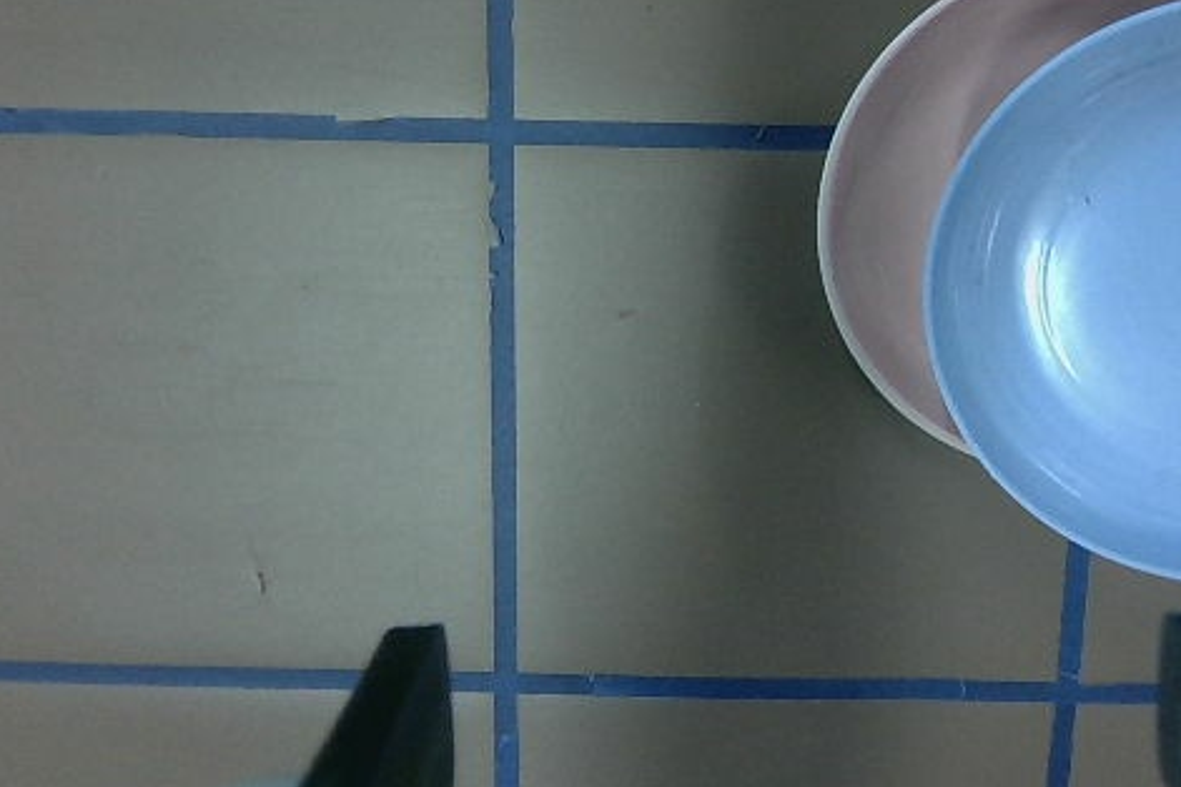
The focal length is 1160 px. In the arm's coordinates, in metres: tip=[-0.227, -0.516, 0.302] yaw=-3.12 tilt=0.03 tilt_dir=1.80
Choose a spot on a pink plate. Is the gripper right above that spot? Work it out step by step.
Pink plate: pixel (941, 76)
Where the gripper would land: (738, 268)
Offset right in the image ≈ 0.077 m
Offset up in the image ≈ 0.074 m
Image right, in the arm's axes = (cos(yaw), sin(yaw)) = (cos(-3.12), sin(-3.12)) = (-1.000, -0.022)
Image up, in the arm's axes = (-sin(yaw), cos(yaw)) = (0.022, -1.000)
Move = offset right × image right + offset up × image up = 0.077 × (-1.000, -0.022) + 0.074 × (0.022, -1.000) = (-0.075, -0.076) m
New position = tip + move = (-0.227, -0.516) + (-0.075, -0.076) = (-0.302, -0.592) m
Length of the move = √((-0.075)² + (-0.076)²) = 0.107 m
Lined up (within 0.02 m)? 0.107 ≥ 0.02, so no
